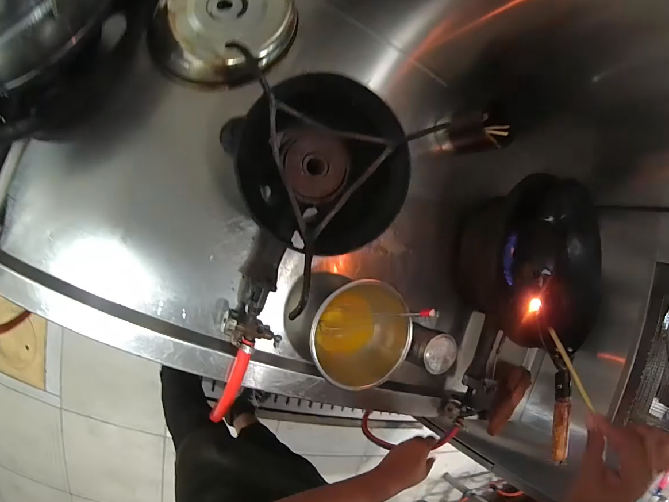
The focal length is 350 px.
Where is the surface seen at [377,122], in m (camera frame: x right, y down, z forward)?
(0.051, -0.167, 0.434)

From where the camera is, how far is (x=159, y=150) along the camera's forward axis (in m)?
0.422

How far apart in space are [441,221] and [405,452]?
1.242 feet

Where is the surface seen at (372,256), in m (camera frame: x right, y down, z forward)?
(0.058, 0.009, 0.547)

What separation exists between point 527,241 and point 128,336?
0.593 meters

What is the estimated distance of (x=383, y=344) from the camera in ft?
1.704

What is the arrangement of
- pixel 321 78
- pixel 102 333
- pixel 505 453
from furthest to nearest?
pixel 505 453 > pixel 321 78 > pixel 102 333

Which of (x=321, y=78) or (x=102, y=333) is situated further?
(x=321, y=78)

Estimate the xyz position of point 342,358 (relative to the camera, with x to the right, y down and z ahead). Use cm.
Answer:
(0.9, 15.6, 50.0)

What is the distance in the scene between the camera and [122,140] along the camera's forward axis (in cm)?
39.9

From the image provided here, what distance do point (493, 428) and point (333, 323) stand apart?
1.560 ft

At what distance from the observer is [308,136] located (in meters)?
0.428

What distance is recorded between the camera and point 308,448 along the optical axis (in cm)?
112.8

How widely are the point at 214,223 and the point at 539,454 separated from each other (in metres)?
0.968

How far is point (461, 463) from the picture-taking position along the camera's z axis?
1.715 m

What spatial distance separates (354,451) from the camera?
1.154 meters

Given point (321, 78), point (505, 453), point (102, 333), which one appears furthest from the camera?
point (505, 453)

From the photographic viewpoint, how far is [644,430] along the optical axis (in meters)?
0.168

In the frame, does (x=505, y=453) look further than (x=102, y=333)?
Yes

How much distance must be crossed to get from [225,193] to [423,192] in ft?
1.043

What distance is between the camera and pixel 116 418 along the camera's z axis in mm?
953

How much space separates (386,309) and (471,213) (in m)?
0.228
